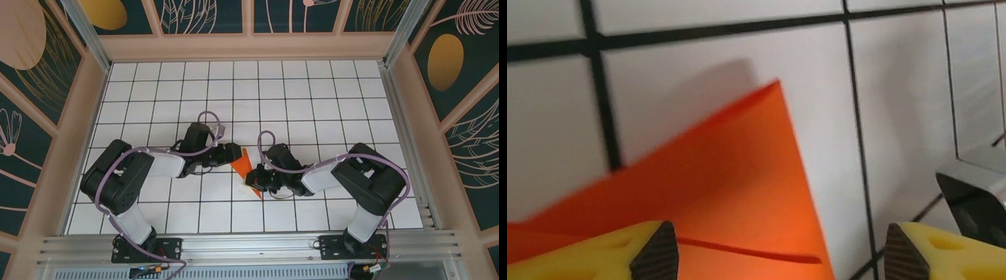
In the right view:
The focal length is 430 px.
<question>gripper has to go right for the paper at [722, 191]?</question>
<answer>no</answer>
<question>How far is the paper at [722, 191] in front of your fingers, counting only the direction they point? Give it in inches. Leave out the unit.</question>
<answer>0.7</answer>
